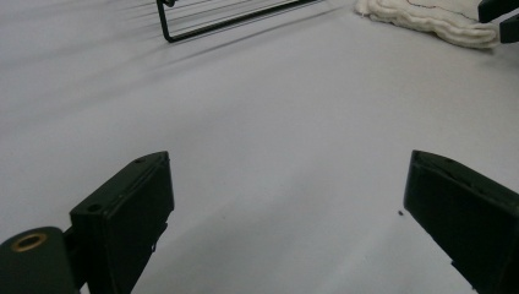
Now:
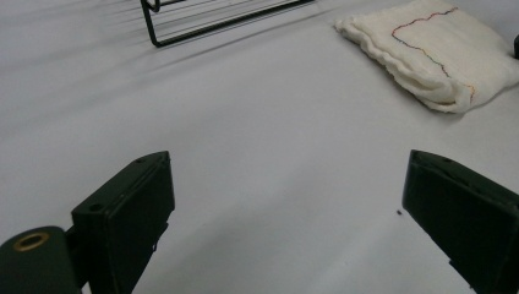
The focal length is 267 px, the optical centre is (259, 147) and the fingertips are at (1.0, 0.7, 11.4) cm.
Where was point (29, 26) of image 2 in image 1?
[42, 21]
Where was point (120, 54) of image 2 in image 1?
[132, 49]
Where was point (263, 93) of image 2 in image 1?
[277, 89]
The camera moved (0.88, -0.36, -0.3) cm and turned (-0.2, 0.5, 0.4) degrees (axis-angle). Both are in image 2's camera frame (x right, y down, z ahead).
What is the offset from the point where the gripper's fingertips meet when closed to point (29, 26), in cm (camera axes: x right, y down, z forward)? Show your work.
In image 1: (42, 21)
Lens distortion: small
With the camera's turn undone = (42, 21) rotated by (0.2, -0.5, -0.4) degrees = (37, 20)
Shift in x = 37 - 29 = 8 px, too small to triangulate
Depth by eye ≈ 22.2 cm
Right of the camera ≈ -19.3 cm
Down from the camera ≈ -10.2 cm
Offset = (right, down, depth) - fingertips = (-19.3, -10.2, 22.2) - (1.0, 0.7, 11.4) = (-20.3, -10.9, 10.8) cm
If I closed now, would that point be between the fingertips? no
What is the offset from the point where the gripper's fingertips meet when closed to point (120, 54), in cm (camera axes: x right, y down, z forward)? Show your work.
In image 1: (132, 49)
Lens distortion: small
With the camera's turn undone = (132, 49) rotated by (0.2, -0.5, -0.4) degrees = (128, 48)
Shift in x = 128 - 120 = 8 px, too small to triangulate
Depth by eye ≈ 21.2 cm
Right of the camera ≈ -11.2 cm
Down from the camera ≈ -7.4 cm
Offset = (right, down, depth) - fingertips = (-11.2, -7.4, 21.2) - (1.0, 0.7, 11.4) = (-12.2, -8.1, 9.8) cm
If I closed now, would that point be between the fingertips? no
